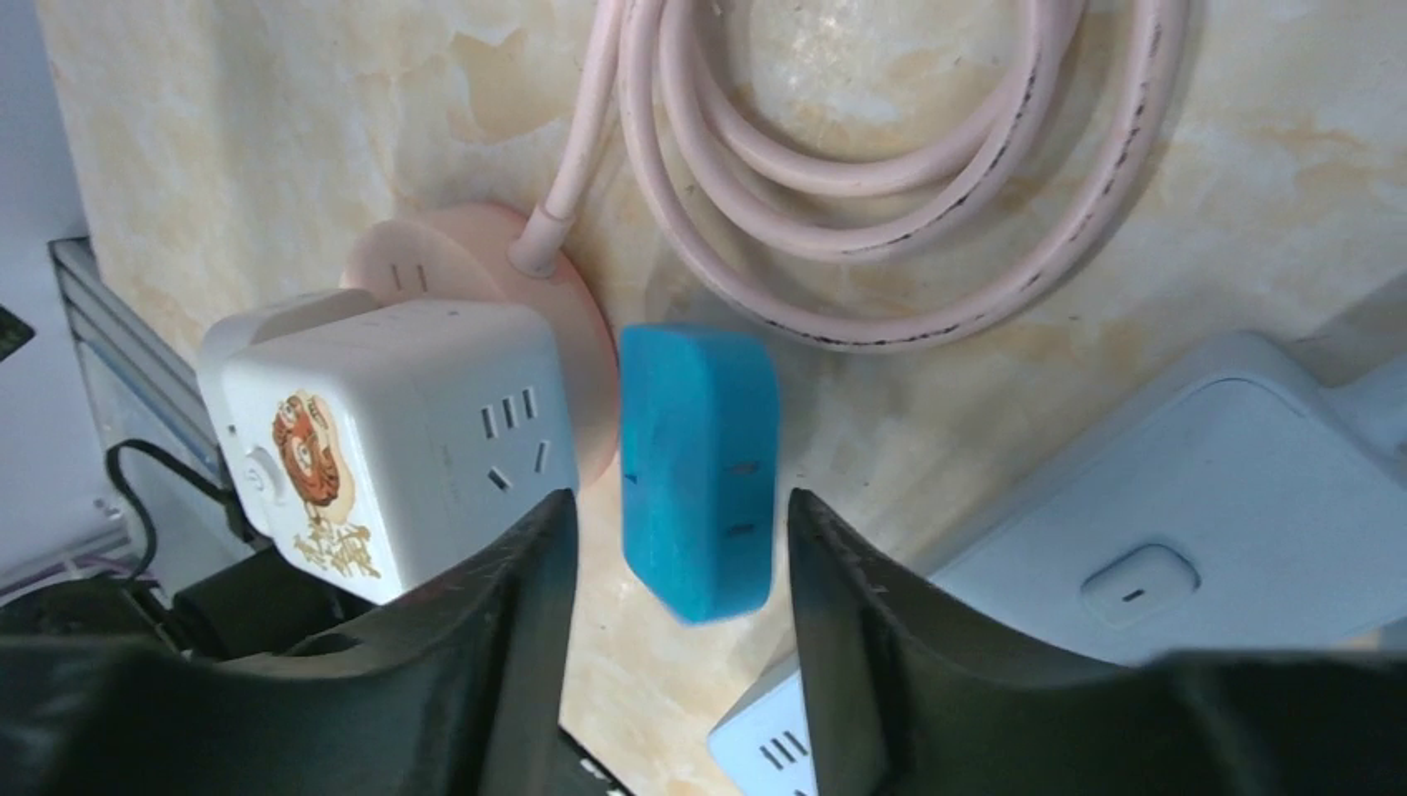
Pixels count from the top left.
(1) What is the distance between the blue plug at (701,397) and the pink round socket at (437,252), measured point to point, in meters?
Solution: Roughly 0.096 meters.
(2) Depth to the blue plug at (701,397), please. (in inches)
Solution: Approximately 5.8 inches.
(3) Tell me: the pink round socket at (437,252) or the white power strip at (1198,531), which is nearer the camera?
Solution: the white power strip
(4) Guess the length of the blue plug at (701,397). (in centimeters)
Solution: I make the blue plug at (701,397) about 6.5 centimeters.
